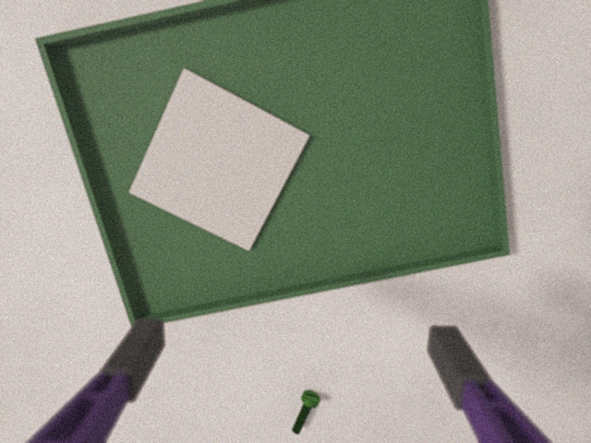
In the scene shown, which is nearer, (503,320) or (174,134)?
(174,134)

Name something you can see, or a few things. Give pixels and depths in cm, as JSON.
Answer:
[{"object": "bolt", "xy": [303, 414], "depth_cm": 22.1}, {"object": "tile", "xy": [217, 161], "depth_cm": 18.8}, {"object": "tray", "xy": [355, 173], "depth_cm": 19.4}]

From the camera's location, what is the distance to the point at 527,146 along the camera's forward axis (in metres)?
0.195

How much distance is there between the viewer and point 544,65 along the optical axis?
187 mm

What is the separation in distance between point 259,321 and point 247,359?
0.021 m

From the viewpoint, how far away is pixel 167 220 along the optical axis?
0.198 metres

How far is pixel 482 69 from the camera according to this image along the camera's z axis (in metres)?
0.181

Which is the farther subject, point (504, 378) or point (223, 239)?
point (504, 378)

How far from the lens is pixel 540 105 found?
191 millimetres

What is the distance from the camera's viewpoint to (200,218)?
19.5cm

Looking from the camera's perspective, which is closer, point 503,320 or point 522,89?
point 522,89

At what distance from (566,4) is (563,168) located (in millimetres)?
66

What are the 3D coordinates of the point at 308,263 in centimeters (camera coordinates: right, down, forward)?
(0.6, 1.9, 20.4)

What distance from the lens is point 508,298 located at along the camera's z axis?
0.701ft

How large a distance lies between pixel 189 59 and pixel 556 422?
248 millimetres

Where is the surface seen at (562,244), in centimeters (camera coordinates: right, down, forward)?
(12.2, 1.0, 20.7)

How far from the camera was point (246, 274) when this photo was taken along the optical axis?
205mm

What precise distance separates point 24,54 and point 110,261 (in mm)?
90
